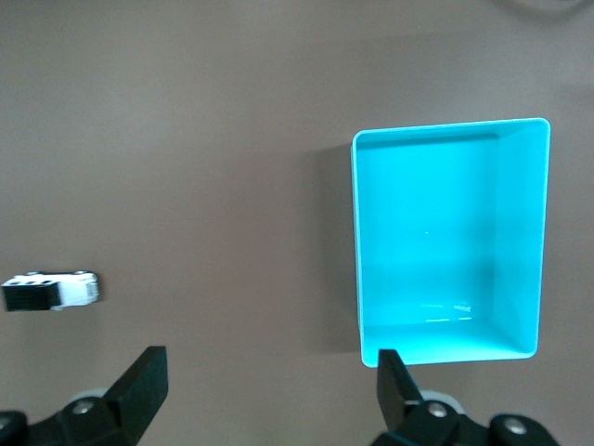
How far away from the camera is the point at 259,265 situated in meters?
0.58

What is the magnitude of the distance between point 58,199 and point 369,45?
1.743 ft

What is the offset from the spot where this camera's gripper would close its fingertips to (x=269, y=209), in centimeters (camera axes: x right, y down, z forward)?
(-3.5, -8.3, 39.7)

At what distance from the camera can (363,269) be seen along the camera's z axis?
1.894 feet

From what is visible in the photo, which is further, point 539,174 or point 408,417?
point 539,174

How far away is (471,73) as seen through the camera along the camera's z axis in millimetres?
518

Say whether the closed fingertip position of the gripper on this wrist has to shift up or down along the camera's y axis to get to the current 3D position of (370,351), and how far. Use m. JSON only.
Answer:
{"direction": "down", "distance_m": 0.133}

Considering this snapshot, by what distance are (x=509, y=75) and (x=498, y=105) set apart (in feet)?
0.14

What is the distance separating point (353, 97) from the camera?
0.53 meters

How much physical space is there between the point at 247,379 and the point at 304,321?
14.6 cm

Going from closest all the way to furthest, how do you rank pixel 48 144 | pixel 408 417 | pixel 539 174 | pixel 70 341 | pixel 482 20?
pixel 408 417 < pixel 539 174 < pixel 482 20 < pixel 48 144 < pixel 70 341

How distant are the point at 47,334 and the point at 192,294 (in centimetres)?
26.7

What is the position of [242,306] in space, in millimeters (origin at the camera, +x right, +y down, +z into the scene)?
(-93, 134, 591)

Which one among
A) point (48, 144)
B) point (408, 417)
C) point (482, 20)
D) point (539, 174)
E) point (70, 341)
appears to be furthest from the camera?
point (70, 341)

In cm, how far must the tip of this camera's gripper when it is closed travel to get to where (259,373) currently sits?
49.3

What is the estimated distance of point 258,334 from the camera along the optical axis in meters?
0.60

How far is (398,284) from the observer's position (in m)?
0.58

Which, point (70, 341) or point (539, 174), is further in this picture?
point (70, 341)

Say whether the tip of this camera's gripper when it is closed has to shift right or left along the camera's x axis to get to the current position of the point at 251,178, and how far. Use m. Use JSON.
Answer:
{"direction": "left", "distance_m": 0.063}

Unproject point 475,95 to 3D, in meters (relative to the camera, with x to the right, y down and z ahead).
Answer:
(0.259, -0.190, 0.523)

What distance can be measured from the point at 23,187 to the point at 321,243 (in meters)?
0.48

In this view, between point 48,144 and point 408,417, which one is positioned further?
point 48,144

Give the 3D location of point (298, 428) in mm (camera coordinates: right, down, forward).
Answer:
(-1, 361, 631)

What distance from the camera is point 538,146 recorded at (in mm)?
455

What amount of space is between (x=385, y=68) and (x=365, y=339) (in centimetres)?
41.5

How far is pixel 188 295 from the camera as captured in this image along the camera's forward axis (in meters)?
0.59

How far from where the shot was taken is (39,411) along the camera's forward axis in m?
0.64
